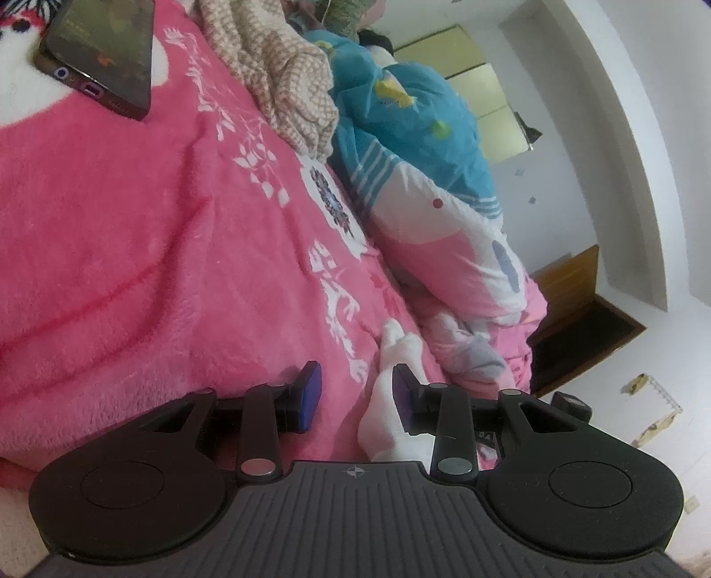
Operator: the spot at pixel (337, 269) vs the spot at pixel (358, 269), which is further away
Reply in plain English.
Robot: Between the spot at pixel (337, 269) and the spot at pixel (358, 269), the one lying at greater depth is the spot at pixel (358, 269).
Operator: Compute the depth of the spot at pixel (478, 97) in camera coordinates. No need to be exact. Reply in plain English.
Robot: Seen from the camera, the spot at pixel (478, 97) lies at a depth of 1815 mm.
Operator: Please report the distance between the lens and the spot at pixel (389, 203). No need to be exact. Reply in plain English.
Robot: The camera sees the spot at pixel (389, 203) at a depth of 650 mm.
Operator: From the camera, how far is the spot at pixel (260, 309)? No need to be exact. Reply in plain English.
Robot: The range from the camera to the spot at pixel (260, 309) is 148 mm.
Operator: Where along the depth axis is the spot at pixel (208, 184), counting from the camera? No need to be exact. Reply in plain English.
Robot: In this image, the depth of the spot at pixel (208, 184) is roughly 143 mm.
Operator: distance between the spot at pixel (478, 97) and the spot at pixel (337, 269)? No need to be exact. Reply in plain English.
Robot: A straight line from the spot at pixel (478, 97) to the spot at pixel (337, 269) would be 2109 mm long.
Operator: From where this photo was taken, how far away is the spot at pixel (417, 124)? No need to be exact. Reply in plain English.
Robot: Looking through the camera, the spot at pixel (417, 124) is about 638 mm away.
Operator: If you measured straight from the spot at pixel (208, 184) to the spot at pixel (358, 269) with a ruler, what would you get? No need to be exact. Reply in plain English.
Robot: Between the spot at pixel (208, 184) and the spot at pixel (358, 269), the distance is 327 mm.
